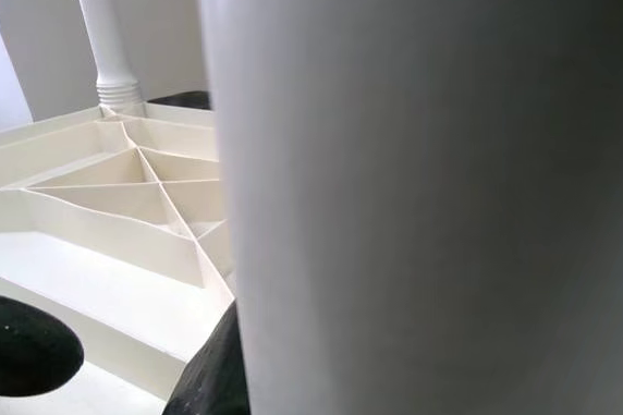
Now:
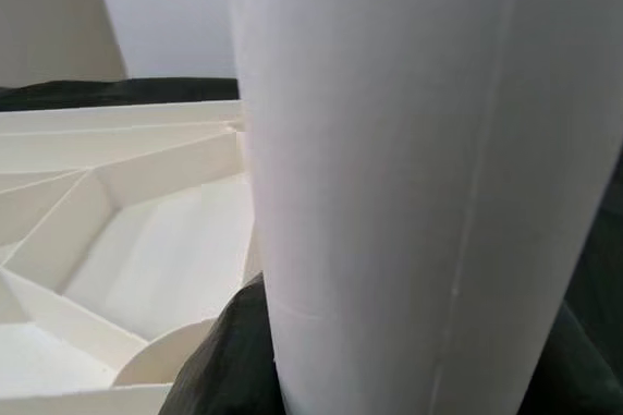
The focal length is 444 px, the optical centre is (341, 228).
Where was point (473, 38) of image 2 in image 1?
out of view
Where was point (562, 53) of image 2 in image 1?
out of view
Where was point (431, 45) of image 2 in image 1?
out of view
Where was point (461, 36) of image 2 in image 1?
out of view
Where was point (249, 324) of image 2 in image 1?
on the gripper
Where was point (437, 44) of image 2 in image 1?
out of view
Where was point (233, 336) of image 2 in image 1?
on the gripper
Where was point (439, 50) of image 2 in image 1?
out of view
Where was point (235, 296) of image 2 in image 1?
on the gripper
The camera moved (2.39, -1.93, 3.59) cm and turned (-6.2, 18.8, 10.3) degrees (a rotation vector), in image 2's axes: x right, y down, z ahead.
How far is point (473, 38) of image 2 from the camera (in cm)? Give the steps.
Match in image 1: out of view, so can't triangulate
Estimated depth ≈ 4.0 cm
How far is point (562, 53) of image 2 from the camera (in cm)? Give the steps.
Match in image 1: out of view, so can't triangulate
Estimated depth ≈ 4.2 cm
